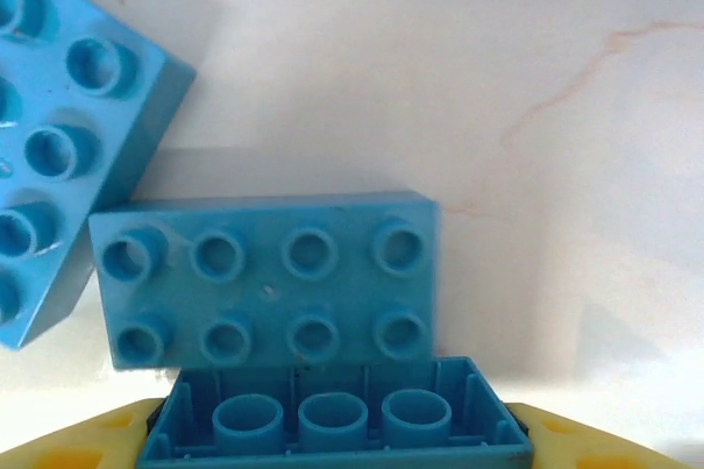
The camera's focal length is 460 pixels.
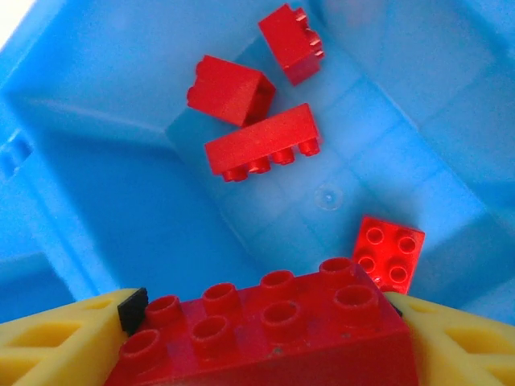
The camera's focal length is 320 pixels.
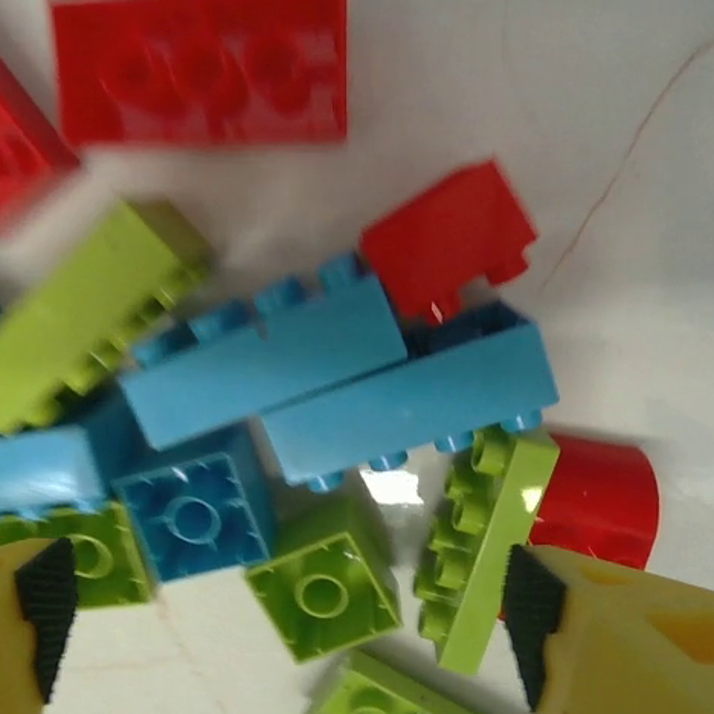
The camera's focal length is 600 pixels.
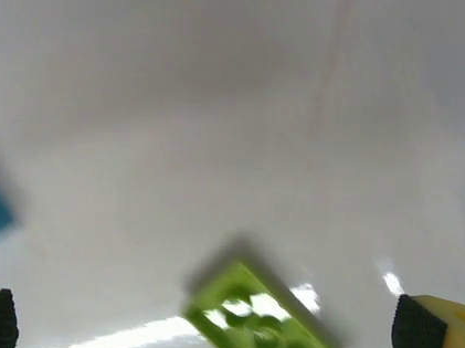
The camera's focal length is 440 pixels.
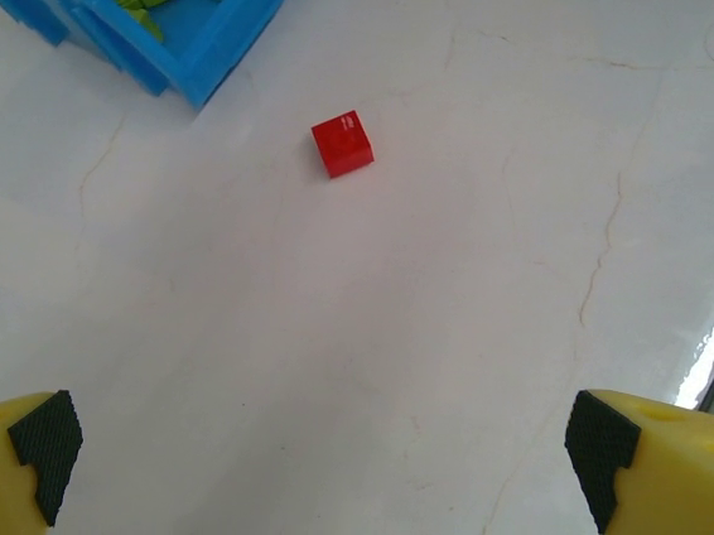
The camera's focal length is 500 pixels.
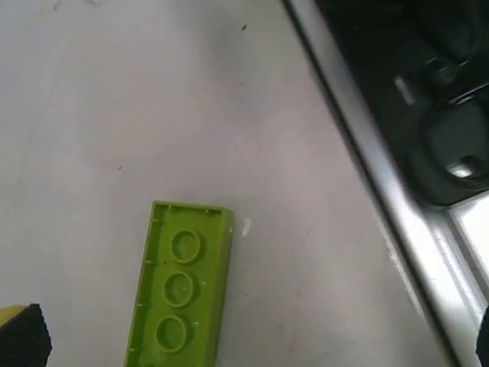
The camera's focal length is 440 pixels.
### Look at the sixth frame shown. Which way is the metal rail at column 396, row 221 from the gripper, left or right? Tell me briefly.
Right.

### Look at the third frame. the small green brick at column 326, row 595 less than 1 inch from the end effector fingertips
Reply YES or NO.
NO

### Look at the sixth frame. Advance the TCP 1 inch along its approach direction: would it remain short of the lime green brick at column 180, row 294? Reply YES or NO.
YES

